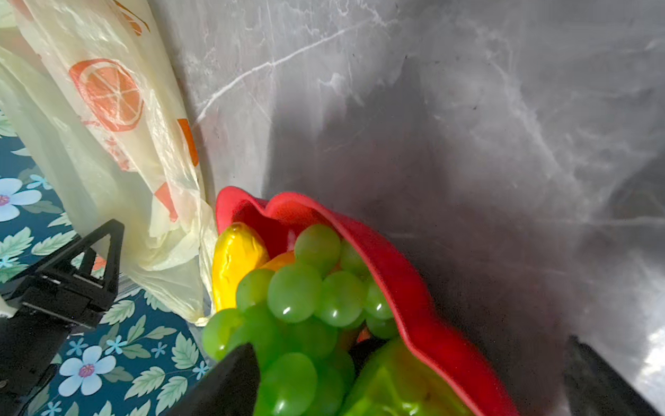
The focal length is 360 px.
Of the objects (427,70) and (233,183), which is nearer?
(427,70)

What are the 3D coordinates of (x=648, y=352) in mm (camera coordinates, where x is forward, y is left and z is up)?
(98, -96, -42)

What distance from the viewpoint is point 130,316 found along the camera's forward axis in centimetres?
98.0

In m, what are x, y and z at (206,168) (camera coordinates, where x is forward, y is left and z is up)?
(0.405, 0.126, 0.042)

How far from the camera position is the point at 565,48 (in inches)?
3.36

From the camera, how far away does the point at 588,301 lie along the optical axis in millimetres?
108

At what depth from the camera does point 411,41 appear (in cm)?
12.9

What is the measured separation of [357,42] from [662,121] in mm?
118

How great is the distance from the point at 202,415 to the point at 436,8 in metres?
0.125

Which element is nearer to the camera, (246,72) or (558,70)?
(558,70)

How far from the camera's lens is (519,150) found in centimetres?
10.8

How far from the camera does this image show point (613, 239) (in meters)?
0.094

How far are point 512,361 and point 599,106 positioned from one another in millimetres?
107

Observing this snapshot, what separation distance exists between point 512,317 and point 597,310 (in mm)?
36

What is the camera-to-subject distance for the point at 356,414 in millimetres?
132

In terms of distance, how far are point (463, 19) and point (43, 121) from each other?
485 mm

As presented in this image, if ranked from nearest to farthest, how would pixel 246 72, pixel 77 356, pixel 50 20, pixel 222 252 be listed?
pixel 222 252, pixel 246 72, pixel 50 20, pixel 77 356

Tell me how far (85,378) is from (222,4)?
0.896 m

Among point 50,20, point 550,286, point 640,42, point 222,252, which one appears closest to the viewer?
point 640,42

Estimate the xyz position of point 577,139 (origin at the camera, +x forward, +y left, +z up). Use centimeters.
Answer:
(9.2, -7.2, 1.8)

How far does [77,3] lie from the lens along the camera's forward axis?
300 mm

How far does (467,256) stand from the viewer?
5.74 inches

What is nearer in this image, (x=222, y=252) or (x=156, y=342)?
(x=222, y=252)
